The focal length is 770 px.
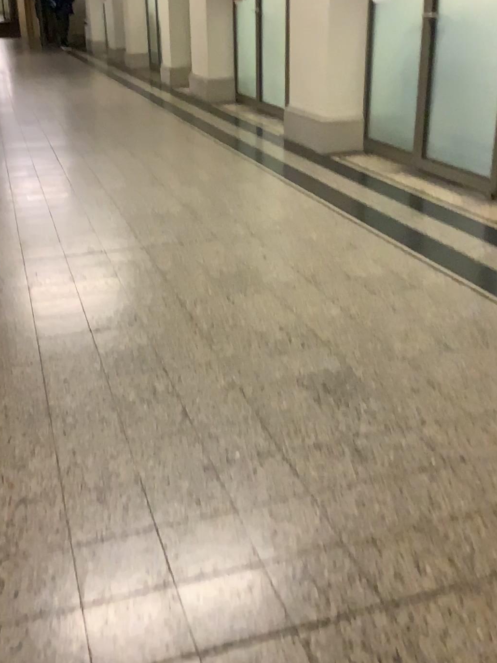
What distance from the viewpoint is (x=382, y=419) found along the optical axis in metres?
2.36

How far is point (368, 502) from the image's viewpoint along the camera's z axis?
199 cm

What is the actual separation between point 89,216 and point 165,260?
0.92m

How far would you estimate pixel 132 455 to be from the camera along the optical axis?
85.8 inches

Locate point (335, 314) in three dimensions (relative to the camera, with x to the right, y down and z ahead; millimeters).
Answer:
(354, -70, 3129)

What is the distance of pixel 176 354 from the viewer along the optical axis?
9.13 feet

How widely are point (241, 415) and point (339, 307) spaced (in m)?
0.98

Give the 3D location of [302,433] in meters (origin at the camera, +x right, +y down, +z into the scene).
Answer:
(0.16, 0.30, 2.29)

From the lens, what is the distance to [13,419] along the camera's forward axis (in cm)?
237

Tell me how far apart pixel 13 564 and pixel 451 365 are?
5.24ft

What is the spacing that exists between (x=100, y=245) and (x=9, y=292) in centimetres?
72

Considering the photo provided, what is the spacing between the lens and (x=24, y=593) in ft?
5.54

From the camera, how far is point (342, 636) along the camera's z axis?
1.58 meters

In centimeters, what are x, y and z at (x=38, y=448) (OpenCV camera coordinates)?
(-60, 33, 222)

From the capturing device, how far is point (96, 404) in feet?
8.03

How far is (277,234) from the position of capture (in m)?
4.16

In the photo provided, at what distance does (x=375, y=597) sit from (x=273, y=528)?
0.31 meters

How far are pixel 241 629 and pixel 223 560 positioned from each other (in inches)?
8.2
